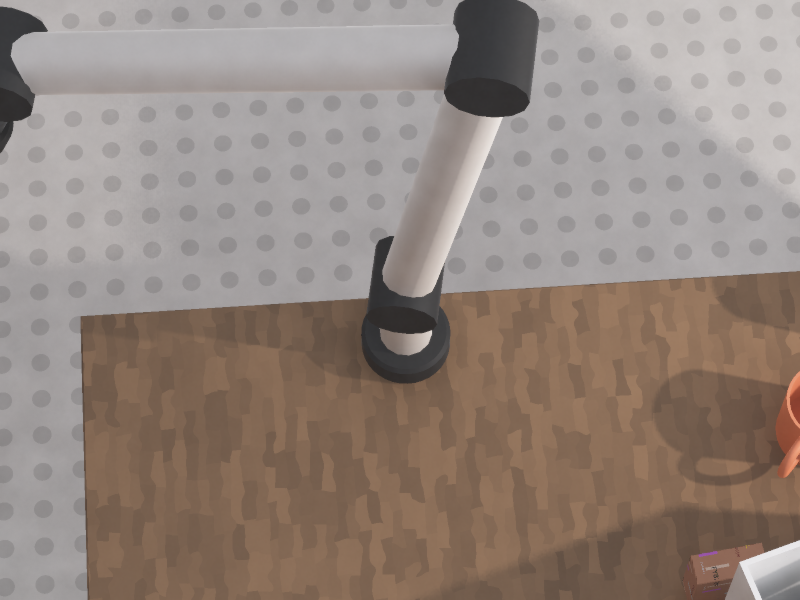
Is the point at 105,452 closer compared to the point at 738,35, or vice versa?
the point at 105,452

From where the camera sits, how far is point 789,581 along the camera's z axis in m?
2.602

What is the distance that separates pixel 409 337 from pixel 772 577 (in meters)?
0.434

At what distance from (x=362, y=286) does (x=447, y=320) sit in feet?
2.978

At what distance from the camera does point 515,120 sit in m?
3.776

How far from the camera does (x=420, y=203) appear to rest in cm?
243.5

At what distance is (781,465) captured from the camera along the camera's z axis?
269.0cm

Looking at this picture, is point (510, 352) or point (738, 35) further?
point (738, 35)

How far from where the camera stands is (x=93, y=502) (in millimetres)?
2738

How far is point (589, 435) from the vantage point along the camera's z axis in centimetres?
276.6

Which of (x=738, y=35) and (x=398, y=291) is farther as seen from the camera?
(x=738, y=35)

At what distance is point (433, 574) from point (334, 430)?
0.593 feet

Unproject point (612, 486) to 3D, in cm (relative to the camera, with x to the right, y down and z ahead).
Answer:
(21.3, 18.7, 274.5)

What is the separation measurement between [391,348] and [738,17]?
1.265 m

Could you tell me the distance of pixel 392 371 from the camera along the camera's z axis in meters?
2.758

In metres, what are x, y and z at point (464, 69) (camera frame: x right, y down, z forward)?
(0.051, -0.182, 2.168)

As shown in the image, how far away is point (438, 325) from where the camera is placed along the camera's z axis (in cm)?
277.4

